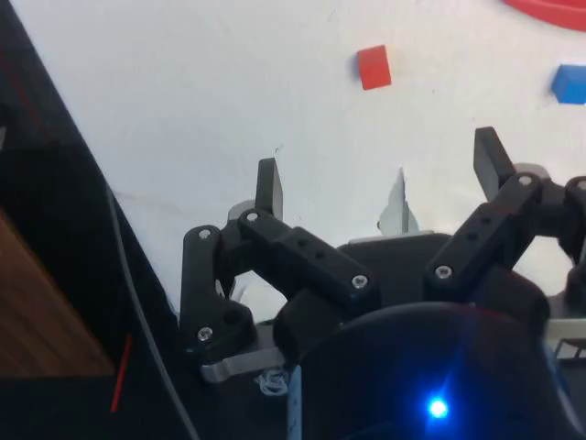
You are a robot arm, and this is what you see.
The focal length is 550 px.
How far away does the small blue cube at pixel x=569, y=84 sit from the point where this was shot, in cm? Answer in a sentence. From the lens, the small blue cube at pixel x=569, y=84 is about 57.1 centimeters away.
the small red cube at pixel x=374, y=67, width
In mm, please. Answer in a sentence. To fit around the small red cube at pixel x=374, y=67, the fingers should spread 29 millimeters.
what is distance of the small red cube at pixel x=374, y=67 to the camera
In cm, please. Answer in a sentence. Measured from the camera, the small red cube at pixel x=374, y=67 is 55.6 centimeters away.
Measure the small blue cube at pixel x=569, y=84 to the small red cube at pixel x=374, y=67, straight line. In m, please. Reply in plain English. Straight-line distance, the small blue cube at pixel x=569, y=84 to the small red cube at pixel x=374, y=67: 0.201 meters.
